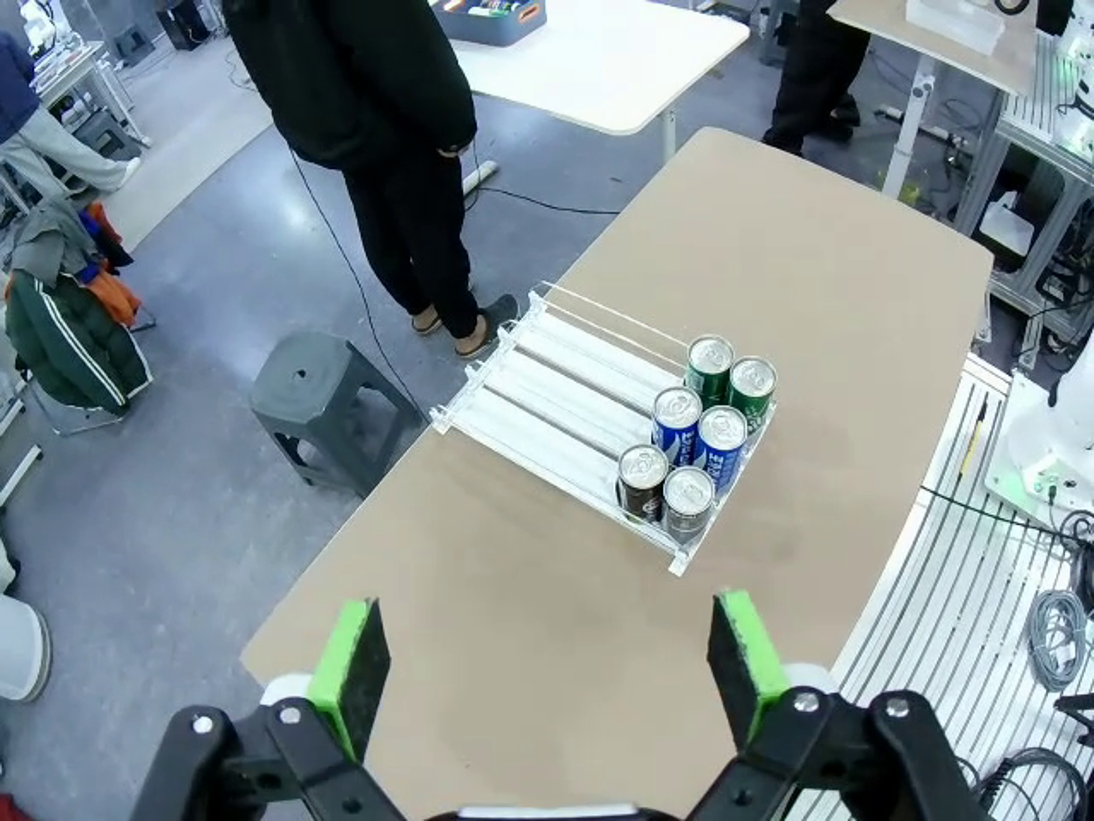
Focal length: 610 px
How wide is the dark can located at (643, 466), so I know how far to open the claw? 4.6 centimeters.
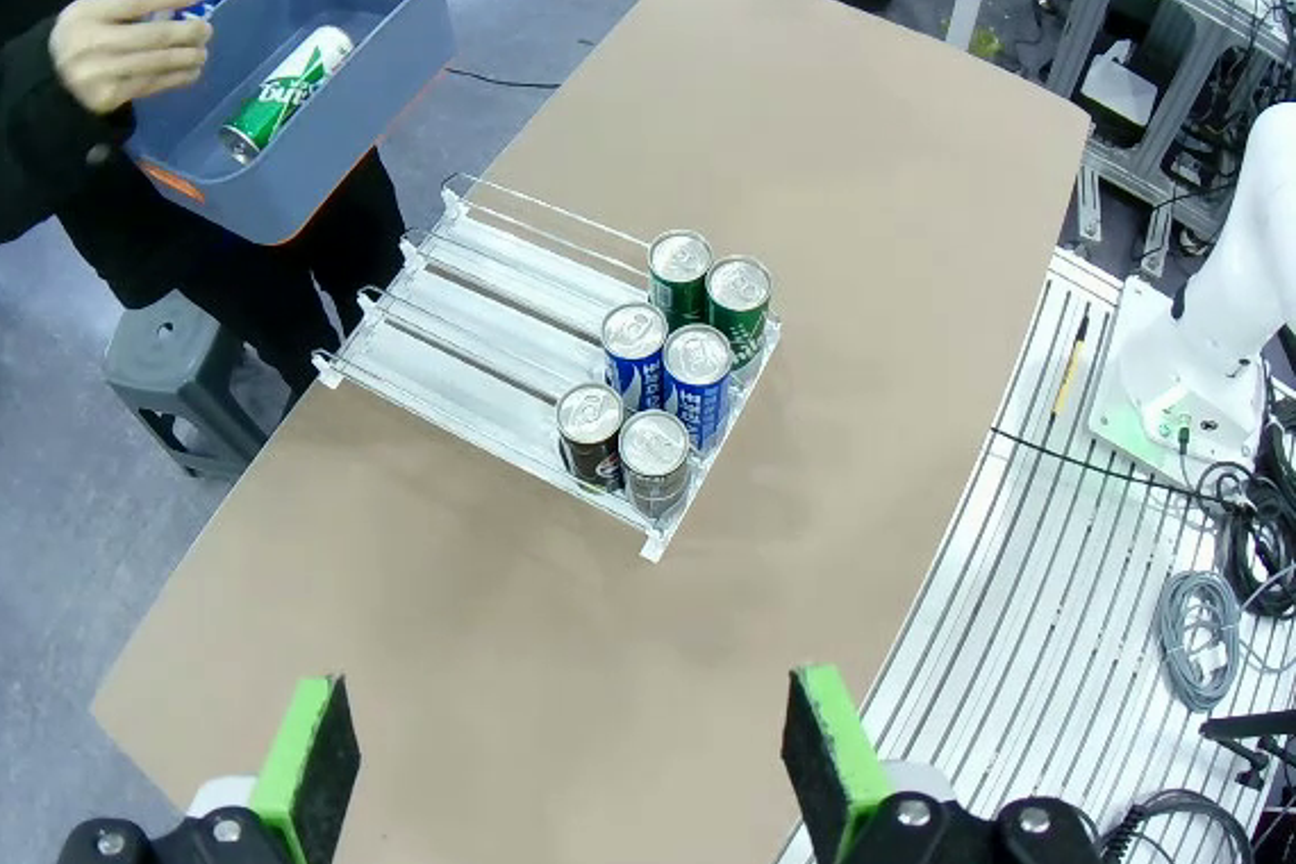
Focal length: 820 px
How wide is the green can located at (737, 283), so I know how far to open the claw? 4.5 centimeters.
